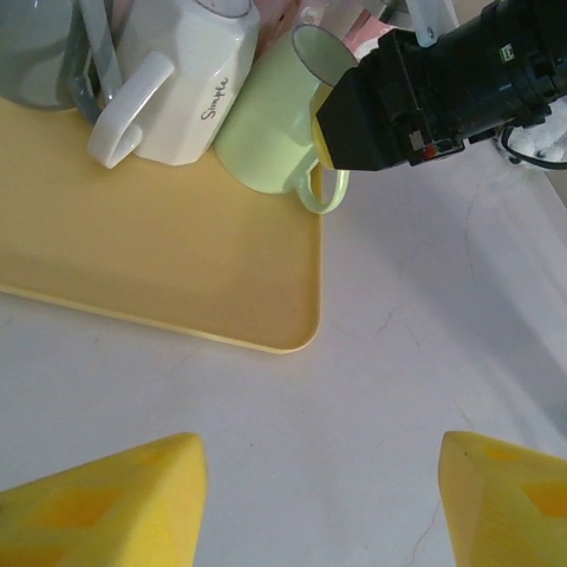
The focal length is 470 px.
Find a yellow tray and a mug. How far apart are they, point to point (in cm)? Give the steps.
Yellow tray: pixel (176, 248), depth ~ 30.4 cm
Mug: pixel (265, 148), depth ~ 32.9 cm
Difference across the image ~ 9.2 cm
Depth difference = 32.9 - 30.4 = 2.5 cm
Straight-line distance = sqrt(difference across the image**2 + depth difference**2) = sqrt(9.2**2 + 2.5**2) = 9.5 cm
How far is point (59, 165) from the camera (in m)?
0.28
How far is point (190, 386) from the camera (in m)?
0.27
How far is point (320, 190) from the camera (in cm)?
39.2
